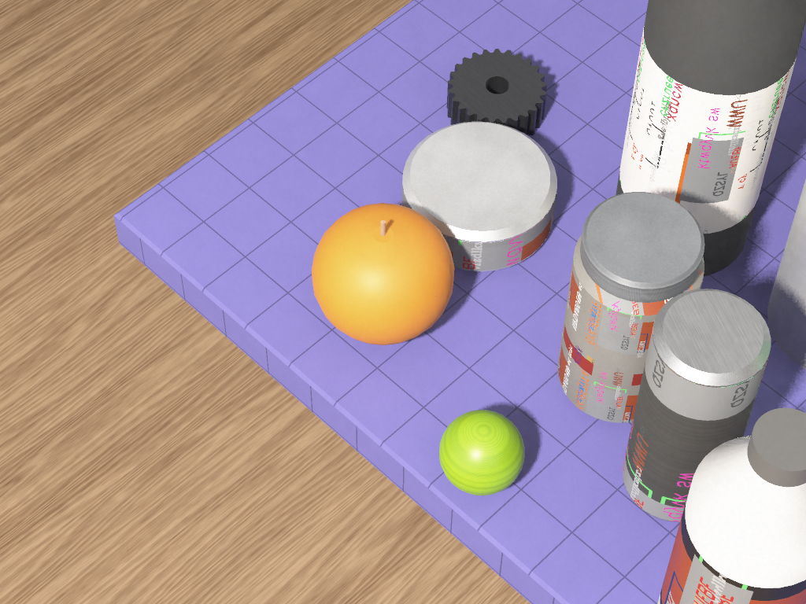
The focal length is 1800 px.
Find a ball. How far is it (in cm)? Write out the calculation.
Location: (482, 452)
Edge pixels: (439, 452), (524, 452)
Apparent span = 524 − 439 = 85 px
Actual span ≈ 4.2 cm
Distance = focal length × actual span / apparent span = 1800 × 4.2 / 85 = 88.9 cm
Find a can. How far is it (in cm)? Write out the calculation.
Location: (483, 193)
Edge pixels: (434, 131), (534, 251)
Apparent span = √((534 − 434)² + (251 − 131)²) = 156 px
Actual span ≈ 8.8 cm
Distance = focal length × actual span / apparent span = 1800 × 8.8 / 156 = 101.5 cm
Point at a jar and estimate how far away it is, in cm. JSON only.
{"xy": [623, 296], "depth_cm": 84.6}
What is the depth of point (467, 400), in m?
0.944
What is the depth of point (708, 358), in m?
0.800
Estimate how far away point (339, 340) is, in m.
0.965
